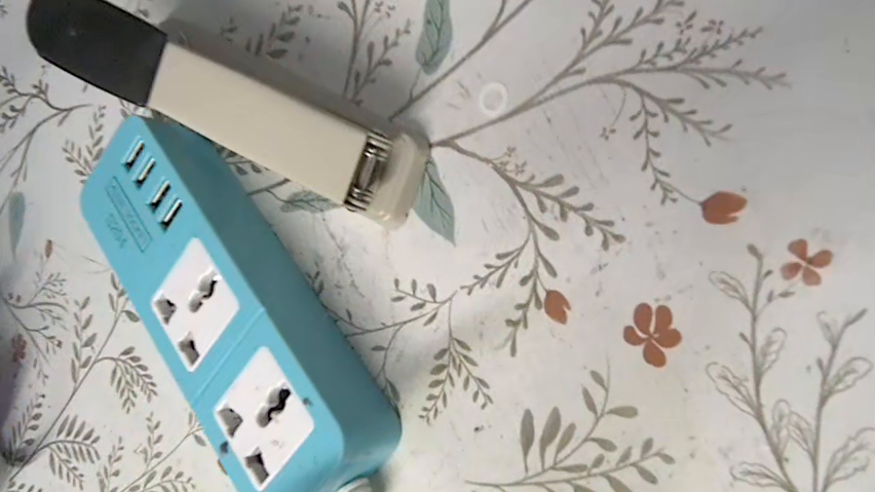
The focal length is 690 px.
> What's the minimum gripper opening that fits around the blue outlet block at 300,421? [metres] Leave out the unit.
0.058
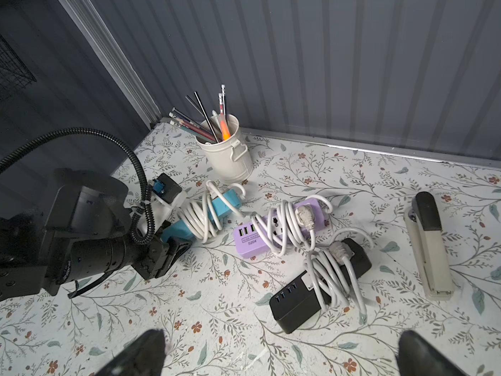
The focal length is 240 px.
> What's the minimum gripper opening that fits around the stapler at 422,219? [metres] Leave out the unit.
0.046
